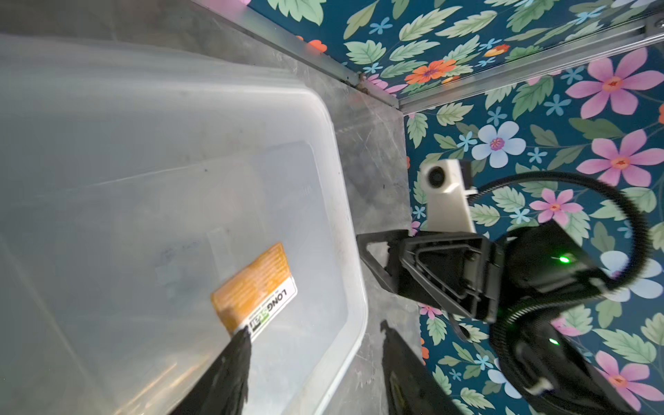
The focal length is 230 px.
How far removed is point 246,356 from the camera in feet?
0.292

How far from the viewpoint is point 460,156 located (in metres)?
0.529

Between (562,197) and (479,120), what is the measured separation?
0.690 feet

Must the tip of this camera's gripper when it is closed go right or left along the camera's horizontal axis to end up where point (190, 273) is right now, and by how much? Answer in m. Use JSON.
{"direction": "left", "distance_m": 0.086}

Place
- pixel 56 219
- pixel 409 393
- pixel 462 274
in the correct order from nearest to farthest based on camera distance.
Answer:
pixel 409 393, pixel 56 219, pixel 462 274

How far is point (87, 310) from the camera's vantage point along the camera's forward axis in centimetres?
11.4

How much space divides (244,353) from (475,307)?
18.0 centimetres

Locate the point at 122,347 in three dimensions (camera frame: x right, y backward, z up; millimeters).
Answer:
(-107, -124, -70)

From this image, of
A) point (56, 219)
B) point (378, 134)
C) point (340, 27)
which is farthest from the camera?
point (378, 134)

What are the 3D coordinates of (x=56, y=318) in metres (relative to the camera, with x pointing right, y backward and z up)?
(-0.122, -0.106, -0.047)

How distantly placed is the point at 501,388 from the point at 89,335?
0.783m

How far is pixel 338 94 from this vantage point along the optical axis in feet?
0.989

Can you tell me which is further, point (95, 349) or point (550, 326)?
point (550, 326)

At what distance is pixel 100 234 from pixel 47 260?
2.0 centimetres

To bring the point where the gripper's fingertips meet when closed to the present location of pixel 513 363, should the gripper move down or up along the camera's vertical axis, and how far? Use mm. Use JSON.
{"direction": "down", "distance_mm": 80}

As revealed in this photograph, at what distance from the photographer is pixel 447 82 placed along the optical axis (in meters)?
0.485

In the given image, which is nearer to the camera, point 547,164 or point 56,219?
point 56,219

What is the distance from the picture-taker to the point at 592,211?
429 mm

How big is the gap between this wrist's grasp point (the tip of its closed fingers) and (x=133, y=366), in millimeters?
113

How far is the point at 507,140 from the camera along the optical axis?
479 mm

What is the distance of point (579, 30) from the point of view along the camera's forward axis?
36.5 centimetres

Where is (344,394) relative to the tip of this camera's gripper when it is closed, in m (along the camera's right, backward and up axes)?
(0.030, -0.195, -0.167)

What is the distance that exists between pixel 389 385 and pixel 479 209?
0.562 meters

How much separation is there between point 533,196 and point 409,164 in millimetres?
253

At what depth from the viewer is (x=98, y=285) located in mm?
118

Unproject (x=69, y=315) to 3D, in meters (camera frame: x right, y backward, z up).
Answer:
(-0.119, -0.110, -0.047)

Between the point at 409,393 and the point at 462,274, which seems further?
the point at 462,274
